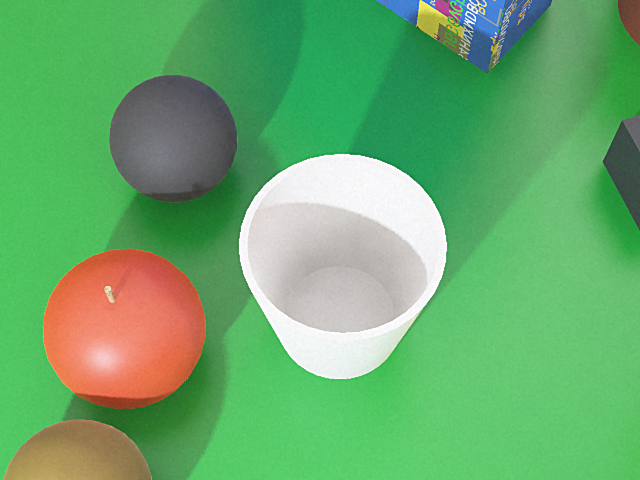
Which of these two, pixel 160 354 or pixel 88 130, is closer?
pixel 160 354

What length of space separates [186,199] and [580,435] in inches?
7.76

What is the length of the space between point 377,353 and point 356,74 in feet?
0.542

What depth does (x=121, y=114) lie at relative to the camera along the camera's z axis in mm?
455

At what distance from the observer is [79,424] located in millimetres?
398

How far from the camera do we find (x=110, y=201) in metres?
0.491

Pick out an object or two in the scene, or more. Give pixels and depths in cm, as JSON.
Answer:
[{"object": "cup", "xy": [342, 260], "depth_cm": 46.8}]

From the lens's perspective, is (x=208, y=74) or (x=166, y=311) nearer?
(x=166, y=311)

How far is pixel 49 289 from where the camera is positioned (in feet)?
1.547

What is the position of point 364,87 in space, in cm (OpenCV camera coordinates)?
(2.2, -7.5, 52.0)

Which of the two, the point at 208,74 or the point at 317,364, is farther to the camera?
the point at 208,74

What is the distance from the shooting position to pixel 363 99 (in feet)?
1.694

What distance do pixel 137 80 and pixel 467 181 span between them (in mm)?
169

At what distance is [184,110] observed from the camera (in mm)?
447

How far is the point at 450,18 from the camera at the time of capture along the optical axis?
51.0 centimetres

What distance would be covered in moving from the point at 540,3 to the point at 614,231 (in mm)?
122

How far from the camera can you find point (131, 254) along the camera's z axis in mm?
422

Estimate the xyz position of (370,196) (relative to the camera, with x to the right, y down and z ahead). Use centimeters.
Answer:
(2.0, -1.8, 42.7)
